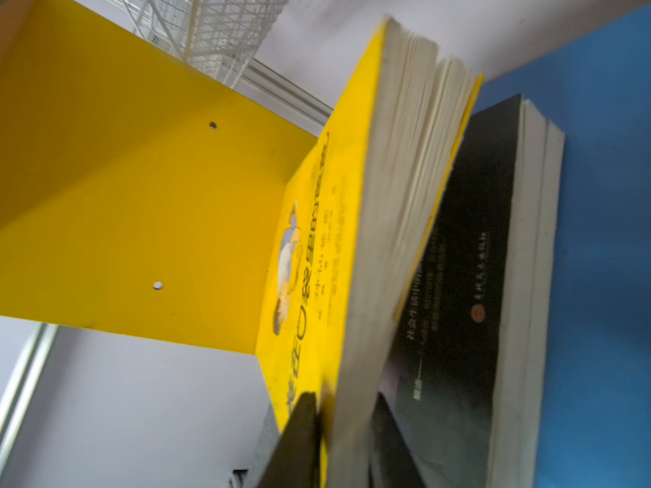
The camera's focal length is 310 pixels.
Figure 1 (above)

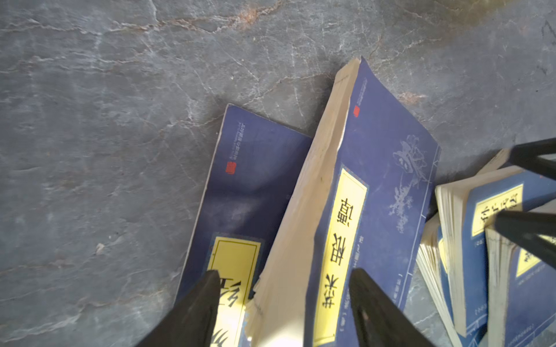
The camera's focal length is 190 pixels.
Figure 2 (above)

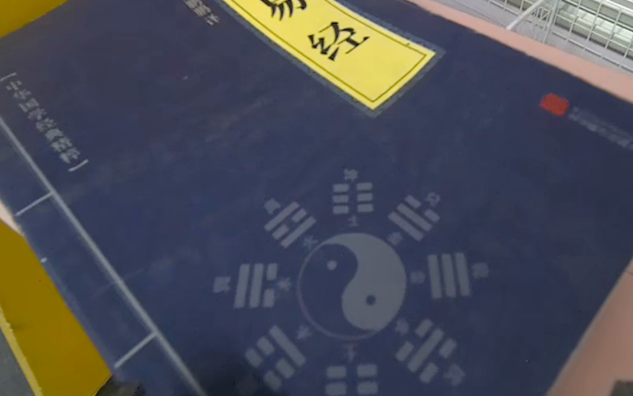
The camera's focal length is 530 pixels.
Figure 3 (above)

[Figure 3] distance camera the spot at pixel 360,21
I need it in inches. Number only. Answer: 7.0
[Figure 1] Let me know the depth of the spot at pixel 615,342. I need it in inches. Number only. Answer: 4.1
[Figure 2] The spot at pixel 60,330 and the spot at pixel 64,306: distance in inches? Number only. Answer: 0.5
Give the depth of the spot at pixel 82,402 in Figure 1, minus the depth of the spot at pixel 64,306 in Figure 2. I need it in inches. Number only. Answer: 16.8
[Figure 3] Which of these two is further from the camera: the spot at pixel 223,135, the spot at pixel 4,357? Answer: spot at pixel 4,357
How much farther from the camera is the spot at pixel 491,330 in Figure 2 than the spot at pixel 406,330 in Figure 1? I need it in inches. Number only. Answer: 2.1
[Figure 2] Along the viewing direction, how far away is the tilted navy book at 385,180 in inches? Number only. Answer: 6.1
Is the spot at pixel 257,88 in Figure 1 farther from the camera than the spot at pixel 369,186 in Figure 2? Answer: yes
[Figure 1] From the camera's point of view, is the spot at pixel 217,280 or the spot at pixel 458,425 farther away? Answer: spot at pixel 217,280
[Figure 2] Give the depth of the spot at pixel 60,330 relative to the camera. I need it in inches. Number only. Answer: 4.2
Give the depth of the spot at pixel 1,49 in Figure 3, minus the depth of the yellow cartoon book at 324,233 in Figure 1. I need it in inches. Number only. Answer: 2.8
